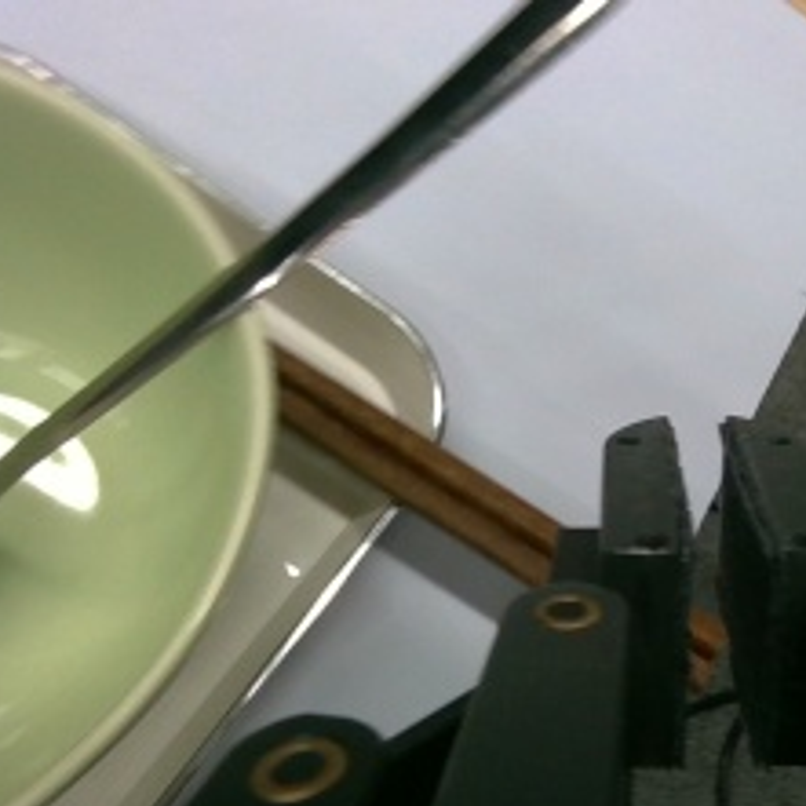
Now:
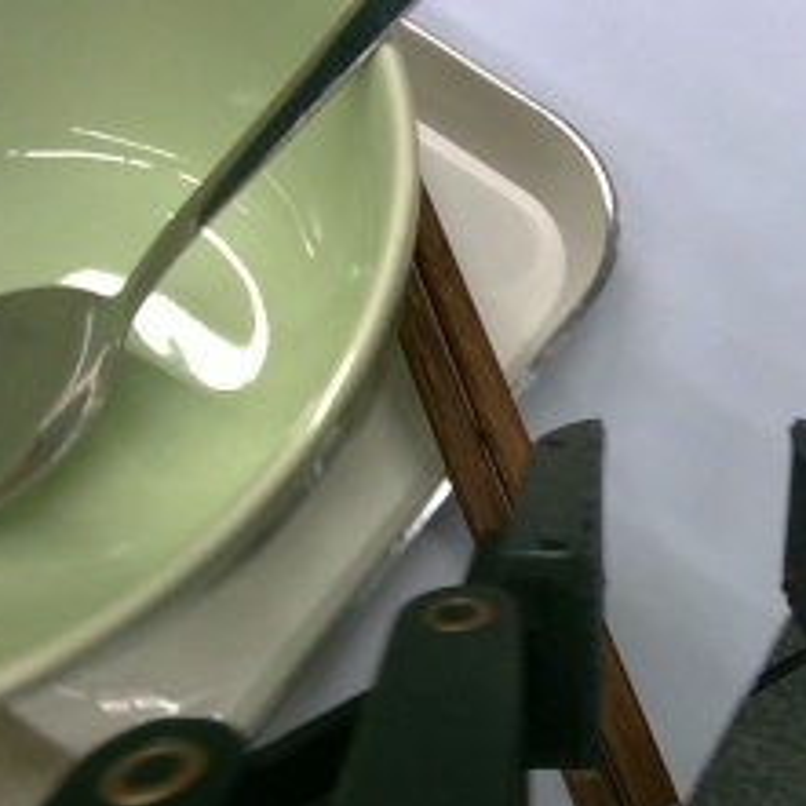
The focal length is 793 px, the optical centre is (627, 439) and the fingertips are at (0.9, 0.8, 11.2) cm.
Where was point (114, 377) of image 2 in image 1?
out of view
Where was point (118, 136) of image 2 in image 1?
out of view
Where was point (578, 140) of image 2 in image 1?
[407, 327]
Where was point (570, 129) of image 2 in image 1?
[401, 317]
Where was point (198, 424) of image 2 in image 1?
[36, 599]
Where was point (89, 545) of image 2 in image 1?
out of view
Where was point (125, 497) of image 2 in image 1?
out of view
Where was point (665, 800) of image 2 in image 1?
out of view
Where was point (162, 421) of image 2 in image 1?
out of view
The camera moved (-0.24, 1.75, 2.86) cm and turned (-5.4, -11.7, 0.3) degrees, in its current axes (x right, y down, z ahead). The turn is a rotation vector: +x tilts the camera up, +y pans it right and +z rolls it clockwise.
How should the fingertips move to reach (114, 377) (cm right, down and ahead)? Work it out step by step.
In image 1: out of view, so can't triangulate
Estimated depth ≈ 13.2 cm
Right of the camera = (x - centre x) × depth / focal length = (114 - 627) × 13.2 / 793 = -8.5 cm
Down from the camera = (y - centre y) × depth / focal length = (377 - 439) × 13.2 / 793 = -1.0 cm
Offset = (right, down, depth) - fingertips = (-8.5, -1.0, 13.2) - (0.9, 0.8, 11.2) = (-9.4, -1.8, 2.0) cm
If I closed now, would that point be between the fingertips? no
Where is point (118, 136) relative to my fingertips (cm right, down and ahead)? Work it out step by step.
In image 1: out of view, so can't triangulate
Estimated depth ≈ 13.8 cm
Right of the camera = (x - centre x) × depth / focal length = (118 - 627) × 13.8 / 793 = -8.9 cm
Down from the camera = (y - centre y) × depth / focal length = (136 - 439) × 13.8 / 793 = -5.3 cm
Offset = (right, down, depth) - fingertips = (-8.9, -5.3, 13.8) - (0.9, 0.8, 11.2) = (-9.8, -6.1, 2.6) cm
If I closed now, would that point be between the fingertips? no
